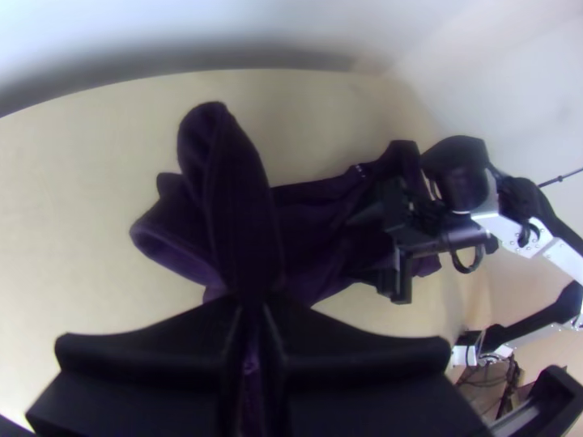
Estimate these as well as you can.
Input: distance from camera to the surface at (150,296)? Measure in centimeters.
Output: 25.7 cm
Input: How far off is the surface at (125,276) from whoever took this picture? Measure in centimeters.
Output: 24.8 cm
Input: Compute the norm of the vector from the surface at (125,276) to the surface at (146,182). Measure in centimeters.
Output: 10.9 cm
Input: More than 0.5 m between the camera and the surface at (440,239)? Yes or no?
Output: no
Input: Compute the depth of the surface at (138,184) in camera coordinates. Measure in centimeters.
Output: 27.8 cm
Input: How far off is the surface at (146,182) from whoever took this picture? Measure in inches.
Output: 11.2 in
